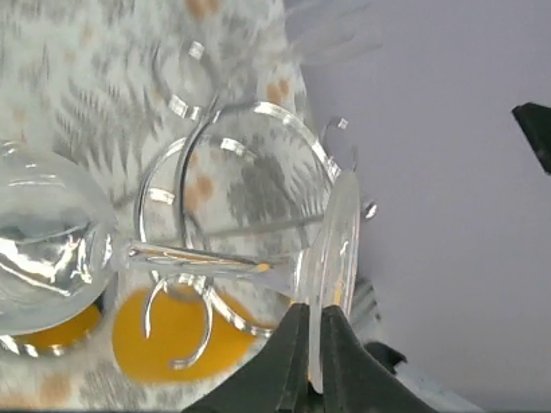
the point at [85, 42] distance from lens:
558 mm
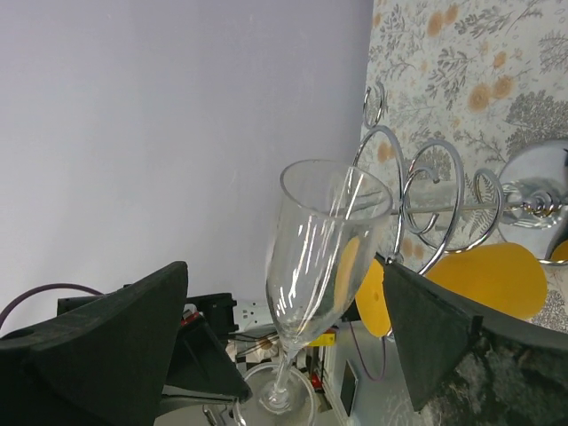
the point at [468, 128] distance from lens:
529 mm
